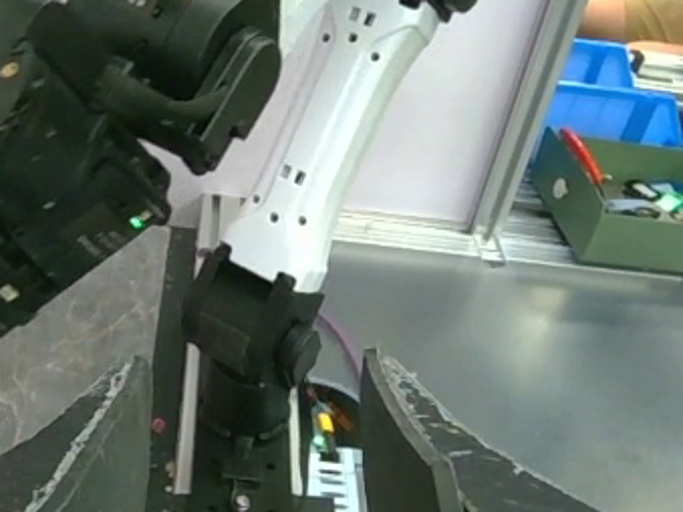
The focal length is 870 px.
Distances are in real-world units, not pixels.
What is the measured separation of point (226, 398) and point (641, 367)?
410 mm

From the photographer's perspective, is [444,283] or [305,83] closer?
[305,83]

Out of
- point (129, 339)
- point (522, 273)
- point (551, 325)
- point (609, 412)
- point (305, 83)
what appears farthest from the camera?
point (522, 273)

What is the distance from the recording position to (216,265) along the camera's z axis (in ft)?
1.84

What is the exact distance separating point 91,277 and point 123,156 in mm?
472

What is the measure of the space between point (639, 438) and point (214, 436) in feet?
1.16

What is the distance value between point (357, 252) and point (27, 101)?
63.4cm

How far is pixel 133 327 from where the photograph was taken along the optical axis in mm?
714

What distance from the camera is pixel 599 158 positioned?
105.1 centimetres

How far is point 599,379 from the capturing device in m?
0.78

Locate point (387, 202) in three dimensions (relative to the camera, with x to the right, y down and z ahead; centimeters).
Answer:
(4.5, -5.5, 91.0)

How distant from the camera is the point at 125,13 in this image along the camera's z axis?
32.8cm

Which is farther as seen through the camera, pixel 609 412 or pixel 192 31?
pixel 609 412

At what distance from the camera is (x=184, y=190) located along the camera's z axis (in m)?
0.88

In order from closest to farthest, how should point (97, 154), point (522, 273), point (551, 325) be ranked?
1. point (97, 154)
2. point (551, 325)
3. point (522, 273)

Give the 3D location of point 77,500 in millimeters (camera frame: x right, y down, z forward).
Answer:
(-26, 24, 85)

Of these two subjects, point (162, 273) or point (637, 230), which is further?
point (637, 230)

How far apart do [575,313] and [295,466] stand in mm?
363

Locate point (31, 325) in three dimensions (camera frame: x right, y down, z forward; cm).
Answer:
(-25.3, 5.7, 68.7)

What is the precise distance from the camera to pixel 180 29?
32.0 centimetres

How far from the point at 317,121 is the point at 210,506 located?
0.26 m

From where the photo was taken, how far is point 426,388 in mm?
731

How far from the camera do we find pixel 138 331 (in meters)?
0.71
